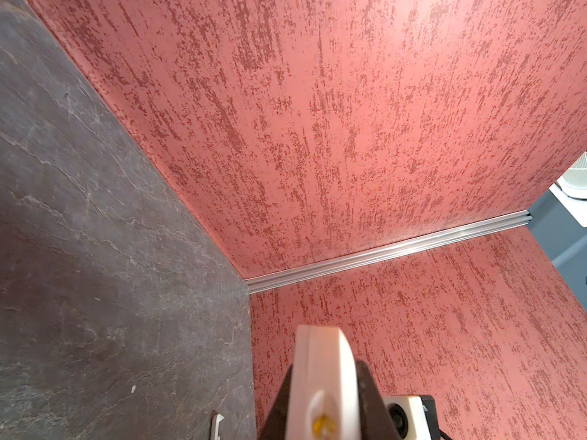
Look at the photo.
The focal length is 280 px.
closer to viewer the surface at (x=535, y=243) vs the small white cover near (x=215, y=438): The small white cover near (x=215, y=438)
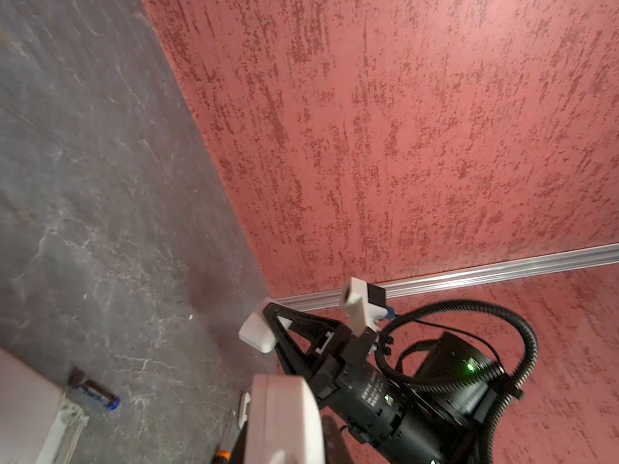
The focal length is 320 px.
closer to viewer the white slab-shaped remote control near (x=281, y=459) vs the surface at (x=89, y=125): The white slab-shaped remote control near (x=281, y=459)
